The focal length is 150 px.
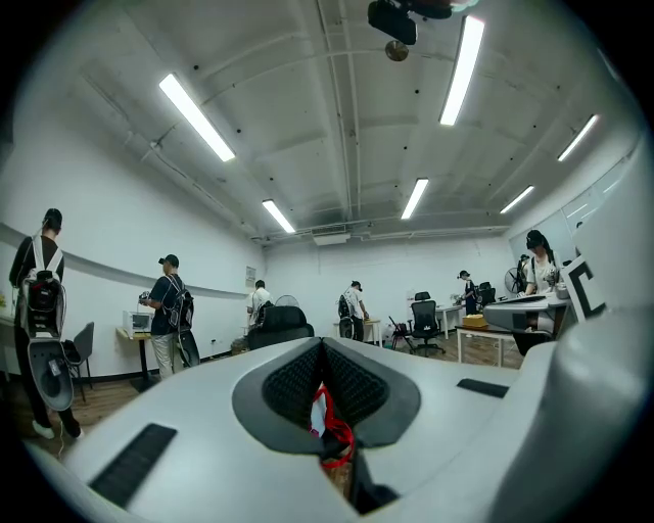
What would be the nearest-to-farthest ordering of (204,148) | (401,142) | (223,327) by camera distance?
(204,148), (401,142), (223,327)

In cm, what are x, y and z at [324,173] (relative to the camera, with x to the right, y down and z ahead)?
(0.0, -172.0, 275.6)

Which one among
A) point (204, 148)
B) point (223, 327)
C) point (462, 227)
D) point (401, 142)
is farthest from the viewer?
point (462, 227)

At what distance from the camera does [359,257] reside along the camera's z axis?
438.6 cm

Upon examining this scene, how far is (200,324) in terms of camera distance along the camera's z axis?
239.1 cm

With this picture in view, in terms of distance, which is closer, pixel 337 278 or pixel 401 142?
pixel 401 142

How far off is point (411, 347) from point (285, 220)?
3691mm

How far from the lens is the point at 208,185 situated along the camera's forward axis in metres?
2.250

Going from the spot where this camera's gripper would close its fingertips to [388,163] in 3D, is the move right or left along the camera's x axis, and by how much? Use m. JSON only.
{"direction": "right", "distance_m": 1.296}

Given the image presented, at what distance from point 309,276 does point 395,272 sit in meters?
2.486

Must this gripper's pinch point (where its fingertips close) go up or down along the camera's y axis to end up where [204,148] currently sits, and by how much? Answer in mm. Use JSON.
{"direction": "up", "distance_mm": 1785}

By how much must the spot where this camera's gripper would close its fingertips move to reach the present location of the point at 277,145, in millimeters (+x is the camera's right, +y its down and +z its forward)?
(-756, -1907, 1956)

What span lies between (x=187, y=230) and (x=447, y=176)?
5699 millimetres

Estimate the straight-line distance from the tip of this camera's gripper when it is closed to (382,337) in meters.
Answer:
4.240

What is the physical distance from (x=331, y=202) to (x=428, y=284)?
134.36 inches

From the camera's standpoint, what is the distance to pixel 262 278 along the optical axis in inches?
182.46

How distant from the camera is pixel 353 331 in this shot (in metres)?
2.649

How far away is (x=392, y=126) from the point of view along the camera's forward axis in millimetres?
1859

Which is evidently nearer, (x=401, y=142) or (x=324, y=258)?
(x=401, y=142)

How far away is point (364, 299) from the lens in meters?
4.042

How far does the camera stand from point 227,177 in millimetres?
2338

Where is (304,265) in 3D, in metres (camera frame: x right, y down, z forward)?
(-0.618, 0.108, 4.625)

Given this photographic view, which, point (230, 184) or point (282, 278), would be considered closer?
point (230, 184)

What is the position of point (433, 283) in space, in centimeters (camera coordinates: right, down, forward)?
(303.3, 61.1, 374.4)

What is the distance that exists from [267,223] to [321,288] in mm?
2363

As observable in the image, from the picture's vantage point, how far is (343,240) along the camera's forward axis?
4289 millimetres

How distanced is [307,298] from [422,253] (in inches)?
141.62
